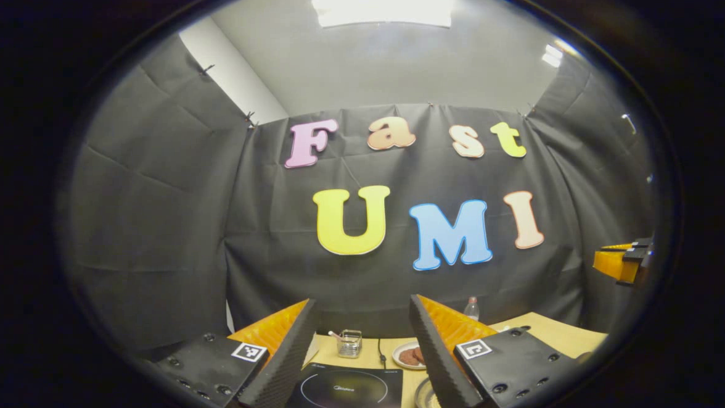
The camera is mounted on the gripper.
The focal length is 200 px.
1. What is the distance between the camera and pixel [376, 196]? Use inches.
35.2 in.
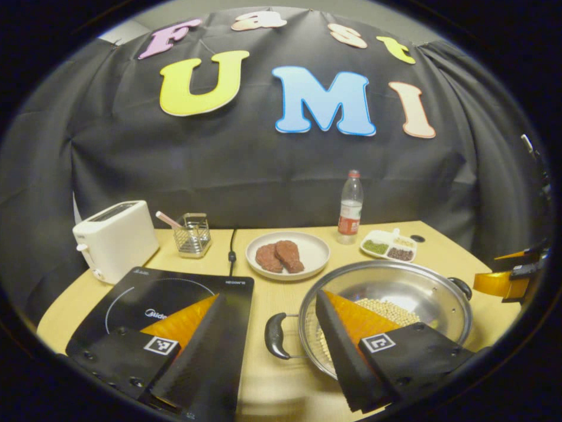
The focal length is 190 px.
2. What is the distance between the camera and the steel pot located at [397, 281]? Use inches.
11.6 in.
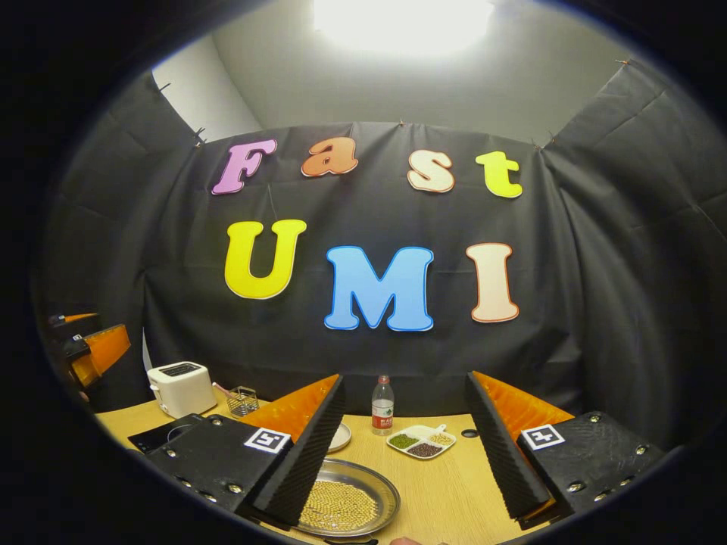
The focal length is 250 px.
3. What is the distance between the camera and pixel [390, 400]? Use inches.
22.9 in.
